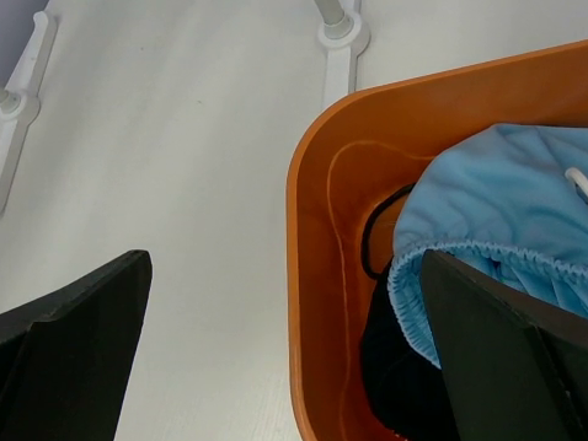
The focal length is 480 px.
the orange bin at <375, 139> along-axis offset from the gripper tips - 21.0 centimeters
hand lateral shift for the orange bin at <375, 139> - 7.3 centimeters to the right
